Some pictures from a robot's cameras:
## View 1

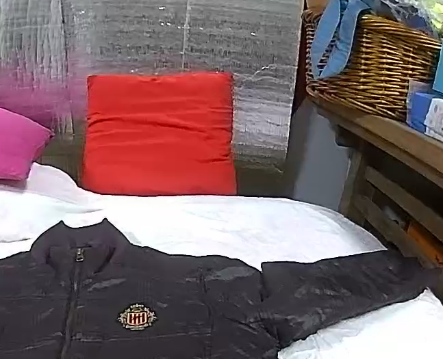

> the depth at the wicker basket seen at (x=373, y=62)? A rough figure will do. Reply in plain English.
The distance between the lens and the wicker basket seen at (x=373, y=62) is 34 inches.
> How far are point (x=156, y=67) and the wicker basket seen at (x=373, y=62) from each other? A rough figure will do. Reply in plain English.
In the real scene, point (x=156, y=67) and the wicker basket seen at (x=373, y=62) are separated by 25 inches, point to point.
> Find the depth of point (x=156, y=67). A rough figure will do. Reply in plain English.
The estimated depth of point (x=156, y=67) from the camera is 48 inches.
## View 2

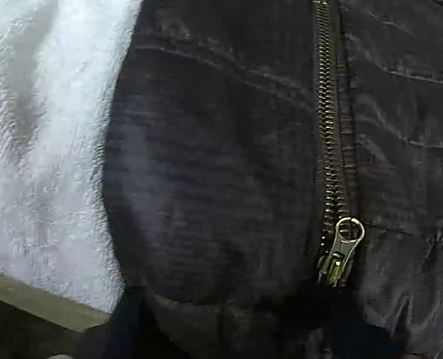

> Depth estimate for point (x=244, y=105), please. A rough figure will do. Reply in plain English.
Relative to the camera, point (x=244, y=105) sits at a depth of 5 inches.
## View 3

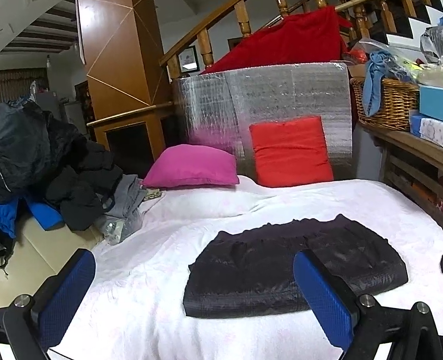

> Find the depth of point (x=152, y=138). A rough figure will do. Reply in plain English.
Point (x=152, y=138) lies at roughly 47 inches from the camera.
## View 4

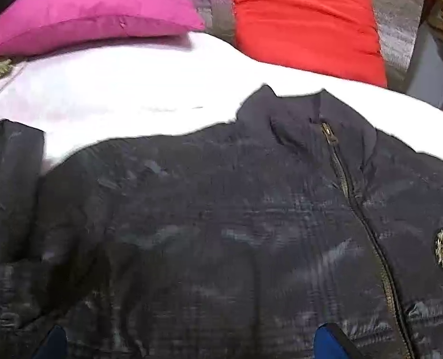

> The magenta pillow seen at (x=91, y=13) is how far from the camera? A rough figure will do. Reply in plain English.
The magenta pillow seen at (x=91, y=13) is at a depth of 14 inches.
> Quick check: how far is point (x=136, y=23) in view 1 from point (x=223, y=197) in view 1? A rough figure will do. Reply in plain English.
The vector from point (x=136, y=23) in view 1 to point (x=223, y=197) in view 1 has a length of 23 inches.
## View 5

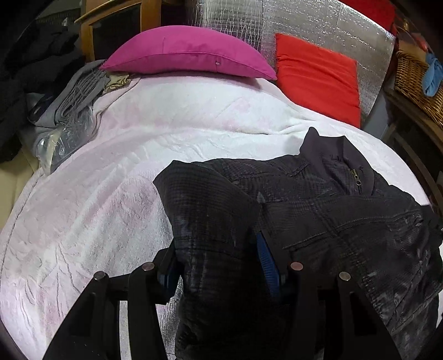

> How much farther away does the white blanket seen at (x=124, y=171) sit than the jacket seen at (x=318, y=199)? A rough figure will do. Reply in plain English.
Taking the jacket seen at (x=318, y=199) as the reference, the white blanket seen at (x=124, y=171) is farther away by 2 inches.
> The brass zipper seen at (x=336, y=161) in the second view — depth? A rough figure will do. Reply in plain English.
Along the camera's viewing axis, the brass zipper seen at (x=336, y=161) in the second view is 5 inches out.
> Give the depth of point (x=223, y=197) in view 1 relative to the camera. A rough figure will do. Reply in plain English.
The z-distance from the camera to point (x=223, y=197) in view 1 is 41 inches.
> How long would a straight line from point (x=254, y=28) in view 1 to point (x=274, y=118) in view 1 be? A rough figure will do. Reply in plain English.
The Euclidean distance from point (x=254, y=28) in view 1 to point (x=274, y=118) in view 1 measures 11 inches.
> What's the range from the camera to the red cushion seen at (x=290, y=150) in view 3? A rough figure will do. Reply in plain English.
The camera's distance to the red cushion seen at (x=290, y=150) in view 3 comes out to 47 inches.
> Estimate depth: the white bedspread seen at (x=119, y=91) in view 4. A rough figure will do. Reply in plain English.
Measured from the camera, the white bedspread seen at (x=119, y=91) in view 4 is 16 inches away.
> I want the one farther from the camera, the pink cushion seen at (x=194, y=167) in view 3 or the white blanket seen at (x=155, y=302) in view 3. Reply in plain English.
Checking the pink cushion seen at (x=194, y=167) in view 3 against the white blanket seen at (x=155, y=302) in view 3, the farther from the camera turns out to be the pink cushion.
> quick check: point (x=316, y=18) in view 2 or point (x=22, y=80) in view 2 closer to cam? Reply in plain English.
The nearer to the camera, of point (x=316, y=18) in view 2 and point (x=22, y=80) in view 2, is point (x=22, y=80) in view 2.
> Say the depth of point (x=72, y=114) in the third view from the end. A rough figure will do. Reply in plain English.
From the lens, point (x=72, y=114) in the third view from the end is about 150 inches away.
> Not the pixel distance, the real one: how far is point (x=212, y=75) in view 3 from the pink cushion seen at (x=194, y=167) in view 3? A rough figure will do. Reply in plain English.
The vector from point (x=212, y=75) in view 3 to the pink cushion seen at (x=194, y=167) in view 3 has a length of 23 inches.
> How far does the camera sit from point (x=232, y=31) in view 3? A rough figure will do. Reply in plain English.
Point (x=232, y=31) in view 3 appears at a camera distance of 140 inches.
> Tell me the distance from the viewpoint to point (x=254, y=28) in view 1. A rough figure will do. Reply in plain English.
Measured from the camera, point (x=254, y=28) in view 1 is 47 inches away.
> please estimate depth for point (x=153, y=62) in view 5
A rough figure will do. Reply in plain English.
The camera is separated from point (x=153, y=62) in view 5 by 11 inches.
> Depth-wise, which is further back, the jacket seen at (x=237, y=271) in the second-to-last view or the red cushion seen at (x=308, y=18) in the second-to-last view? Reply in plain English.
Checking the jacket seen at (x=237, y=271) in the second-to-last view against the red cushion seen at (x=308, y=18) in the second-to-last view, the farther from the camera turns out to be the red cushion.
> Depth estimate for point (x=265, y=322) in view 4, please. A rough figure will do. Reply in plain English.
The camera is separated from point (x=265, y=322) in view 4 by 6 inches.
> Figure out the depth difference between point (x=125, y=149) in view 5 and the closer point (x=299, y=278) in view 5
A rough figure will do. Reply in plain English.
From the camera, point (x=125, y=149) in view 5 is more distant than point (x=299, y=278) in view 5 by 8 inches.
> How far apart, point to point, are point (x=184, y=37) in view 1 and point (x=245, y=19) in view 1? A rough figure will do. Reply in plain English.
The straight-line distance between point (x=184, y=37) in view 1 and point (x=245, y=19) in view 1 is 7 inches.
